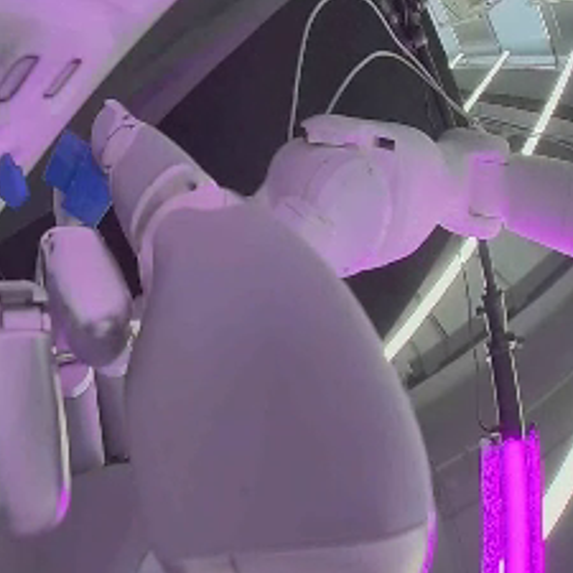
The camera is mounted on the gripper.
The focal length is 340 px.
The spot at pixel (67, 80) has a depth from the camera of 5.4 inches.
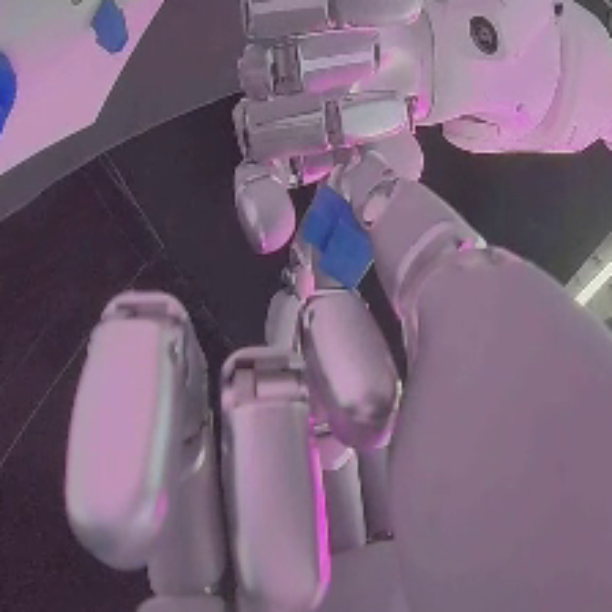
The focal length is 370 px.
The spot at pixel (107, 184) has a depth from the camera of 33.2 inches.
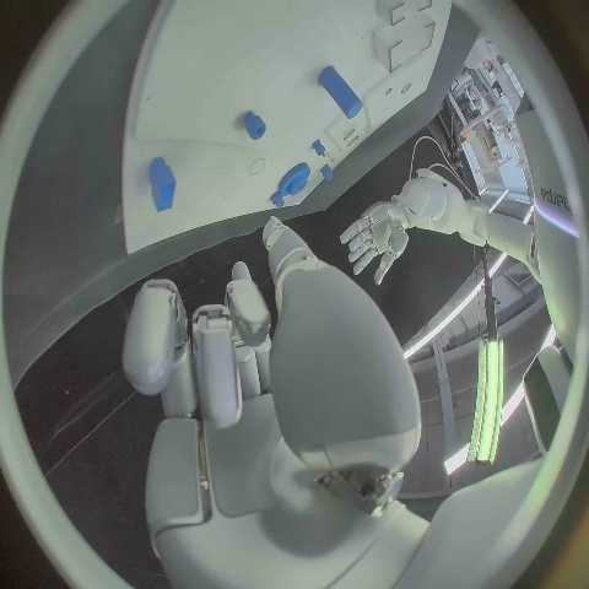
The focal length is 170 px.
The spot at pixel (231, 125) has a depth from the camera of 4.0 inches.
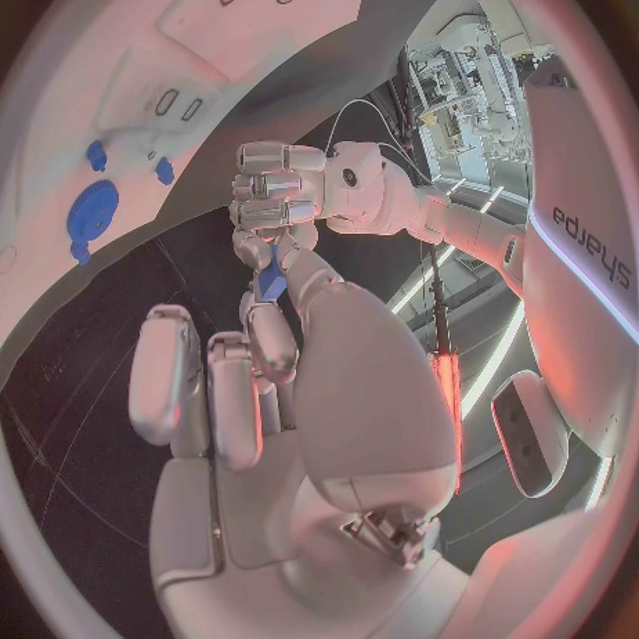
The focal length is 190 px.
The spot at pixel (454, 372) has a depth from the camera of 20.8 inches.
